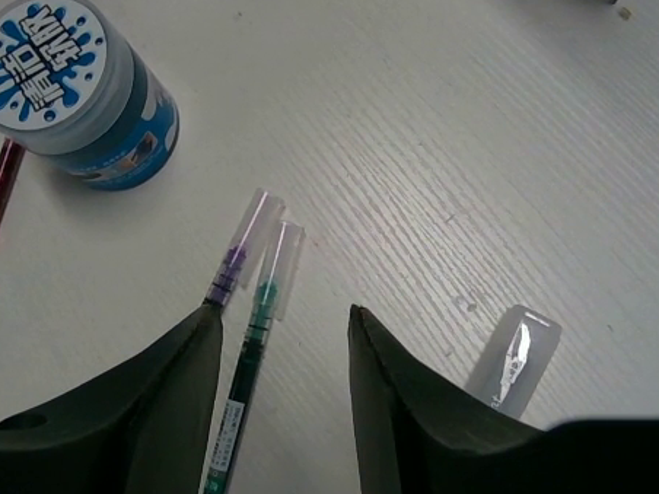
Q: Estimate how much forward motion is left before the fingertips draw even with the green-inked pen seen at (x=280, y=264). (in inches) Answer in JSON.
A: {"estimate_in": 3.2}
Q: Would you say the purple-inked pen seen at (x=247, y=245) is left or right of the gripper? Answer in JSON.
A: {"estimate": "left"}
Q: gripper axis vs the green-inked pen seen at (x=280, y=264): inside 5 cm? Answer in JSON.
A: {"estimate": false}
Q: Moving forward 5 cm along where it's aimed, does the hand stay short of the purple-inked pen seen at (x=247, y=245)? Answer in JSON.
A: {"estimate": true}
